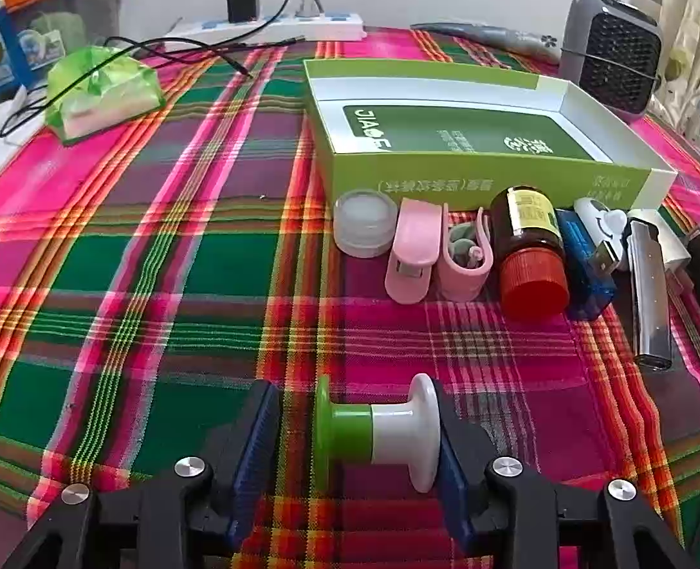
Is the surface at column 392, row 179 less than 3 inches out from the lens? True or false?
false
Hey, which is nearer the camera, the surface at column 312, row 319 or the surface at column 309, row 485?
the surface at column 309, row 485
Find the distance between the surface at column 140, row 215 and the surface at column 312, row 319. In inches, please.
4.5 inches
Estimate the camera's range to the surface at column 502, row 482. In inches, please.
2.8 inches
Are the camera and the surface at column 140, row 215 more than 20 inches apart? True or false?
false
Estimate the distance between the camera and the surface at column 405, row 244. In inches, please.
5.7 inches
